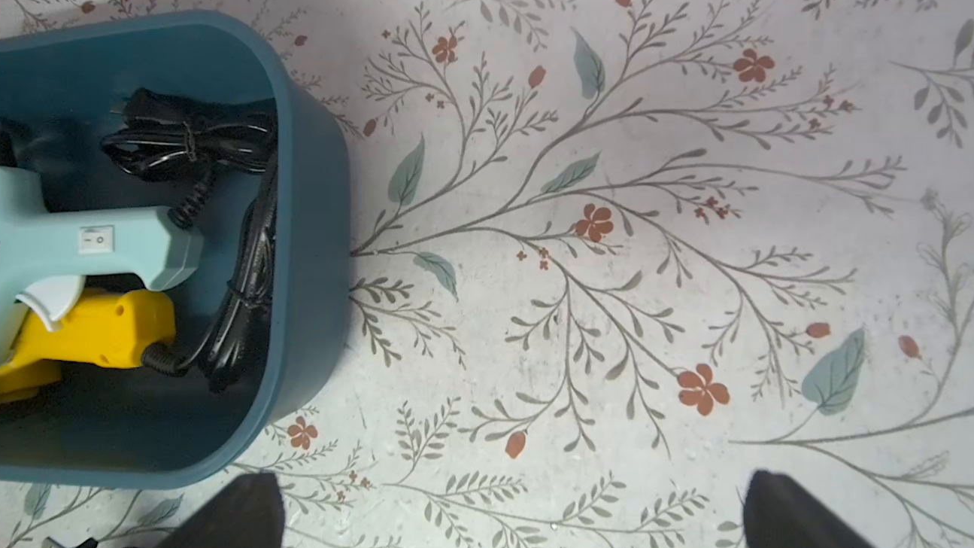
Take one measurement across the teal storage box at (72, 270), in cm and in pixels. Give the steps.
True span: about 16.7 cm
Edges: (72, 28), (72, 484)
Apparent span = 484 - 28 = 456 px
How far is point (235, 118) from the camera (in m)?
0.238
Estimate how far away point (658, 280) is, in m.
0.213
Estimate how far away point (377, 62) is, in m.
0.253
